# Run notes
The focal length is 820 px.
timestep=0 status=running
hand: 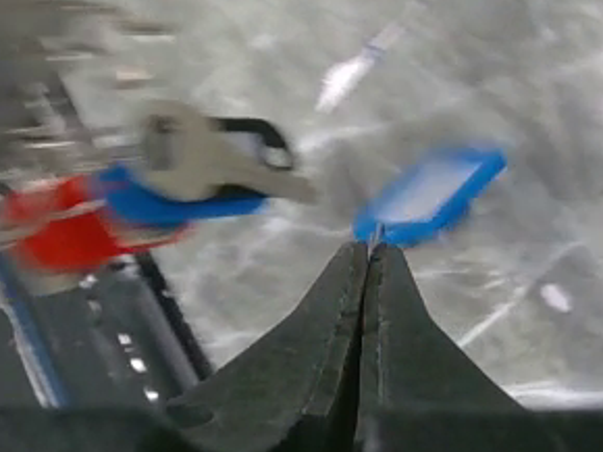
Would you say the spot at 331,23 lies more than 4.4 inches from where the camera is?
Yes.
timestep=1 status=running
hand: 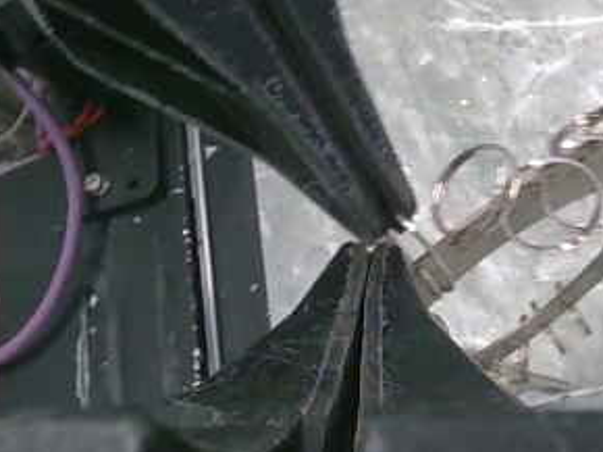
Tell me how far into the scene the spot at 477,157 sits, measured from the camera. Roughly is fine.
Around 15 inches.
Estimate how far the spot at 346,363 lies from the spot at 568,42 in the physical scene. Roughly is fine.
Around 13 inches.
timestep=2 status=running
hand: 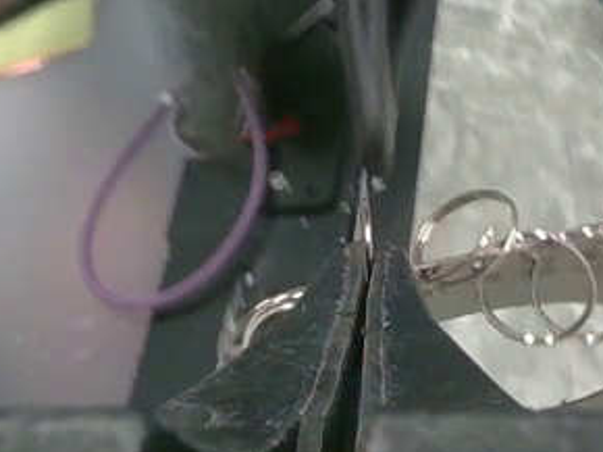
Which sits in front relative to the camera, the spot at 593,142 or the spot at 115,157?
The spot at 593,142.
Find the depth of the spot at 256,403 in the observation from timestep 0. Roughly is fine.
Around 3 inches.
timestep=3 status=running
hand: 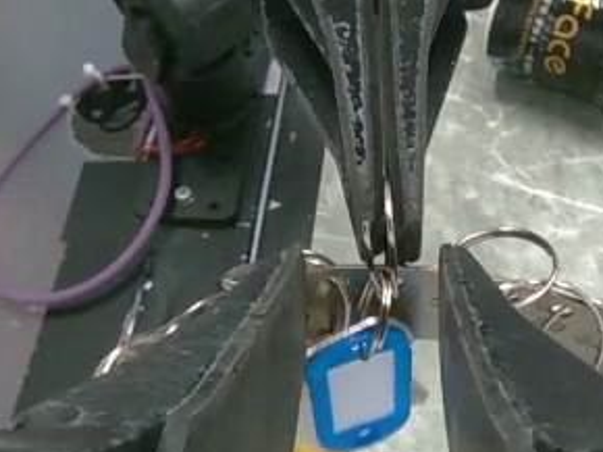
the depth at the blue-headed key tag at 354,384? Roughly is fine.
Around 6 inches.
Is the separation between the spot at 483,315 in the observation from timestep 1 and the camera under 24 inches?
Yes.
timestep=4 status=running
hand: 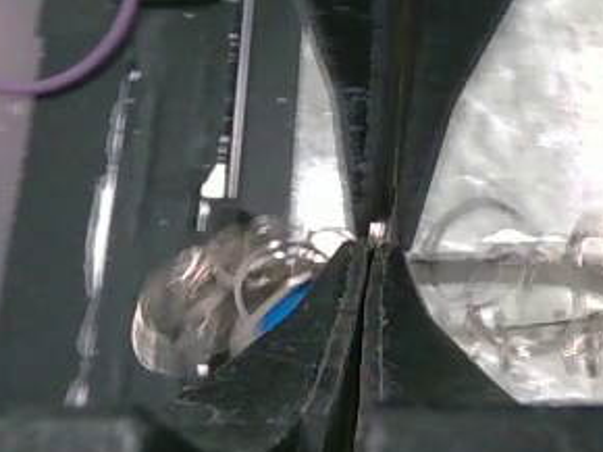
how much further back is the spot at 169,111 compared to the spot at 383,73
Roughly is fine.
Around 14 inches.
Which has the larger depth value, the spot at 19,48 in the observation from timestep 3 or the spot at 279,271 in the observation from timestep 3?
The spot at 19,48 in the observation from timestep 3.
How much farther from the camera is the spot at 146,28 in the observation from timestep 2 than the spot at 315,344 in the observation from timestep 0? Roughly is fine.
23 inches.
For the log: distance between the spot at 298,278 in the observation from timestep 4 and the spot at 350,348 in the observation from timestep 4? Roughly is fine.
Around 13 inches.
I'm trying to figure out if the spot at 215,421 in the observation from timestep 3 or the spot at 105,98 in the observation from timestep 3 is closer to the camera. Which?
The spot at 215,421 in the observation from timestep 3.
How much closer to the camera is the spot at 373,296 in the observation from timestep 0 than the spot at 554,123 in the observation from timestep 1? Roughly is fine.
10 inches.
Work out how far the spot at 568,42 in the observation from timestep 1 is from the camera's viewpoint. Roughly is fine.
Around 15 inches.
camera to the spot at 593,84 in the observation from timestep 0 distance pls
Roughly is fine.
Around 7 inches.
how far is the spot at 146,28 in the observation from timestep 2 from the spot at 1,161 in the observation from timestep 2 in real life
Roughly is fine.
Around 6 inches.
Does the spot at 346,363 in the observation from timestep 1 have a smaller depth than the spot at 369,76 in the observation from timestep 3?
Yes.
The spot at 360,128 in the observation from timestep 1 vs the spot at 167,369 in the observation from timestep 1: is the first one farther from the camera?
No.
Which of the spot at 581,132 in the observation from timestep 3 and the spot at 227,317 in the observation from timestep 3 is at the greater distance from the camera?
The spot at 581,132 in the observation from timestep 3.
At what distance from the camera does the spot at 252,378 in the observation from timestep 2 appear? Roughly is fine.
Around 3 inches.
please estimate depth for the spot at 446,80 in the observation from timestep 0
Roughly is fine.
Around 8 inches.
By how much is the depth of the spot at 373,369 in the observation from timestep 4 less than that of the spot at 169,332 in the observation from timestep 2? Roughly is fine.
16 inches.
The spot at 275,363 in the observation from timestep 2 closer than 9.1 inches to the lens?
Yes.
